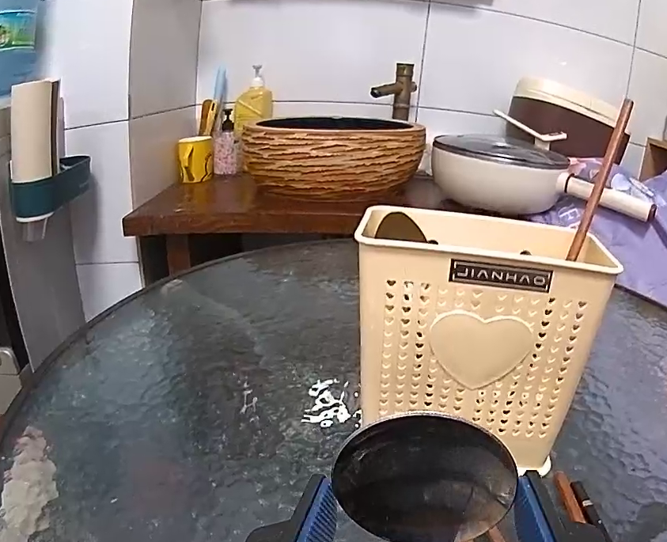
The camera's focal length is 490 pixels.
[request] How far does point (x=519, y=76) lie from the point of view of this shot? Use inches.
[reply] The depth is 46.1 in.
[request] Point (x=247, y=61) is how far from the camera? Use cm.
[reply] Approximately 119.8 cm.
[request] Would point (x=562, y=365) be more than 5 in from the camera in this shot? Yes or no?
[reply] Yes
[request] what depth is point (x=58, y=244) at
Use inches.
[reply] It's roughly 35.7 in from the lens.
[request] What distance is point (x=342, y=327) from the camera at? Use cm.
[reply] Roughly 47.9 cm from the viewpoint.
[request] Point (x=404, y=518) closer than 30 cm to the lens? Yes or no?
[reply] Yes
